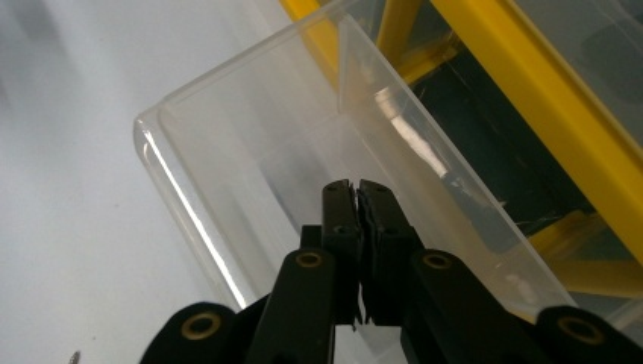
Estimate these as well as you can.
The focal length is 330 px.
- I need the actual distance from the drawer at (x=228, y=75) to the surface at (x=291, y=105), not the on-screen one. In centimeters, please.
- 5.3 centimeters
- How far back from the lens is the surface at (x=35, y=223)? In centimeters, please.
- 19.5 centimeters
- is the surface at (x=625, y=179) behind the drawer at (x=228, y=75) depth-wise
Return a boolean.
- false
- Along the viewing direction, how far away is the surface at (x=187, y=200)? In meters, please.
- 0.091 meters
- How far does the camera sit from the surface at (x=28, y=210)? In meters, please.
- 0.197 meters
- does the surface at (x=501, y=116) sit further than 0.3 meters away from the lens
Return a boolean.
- false
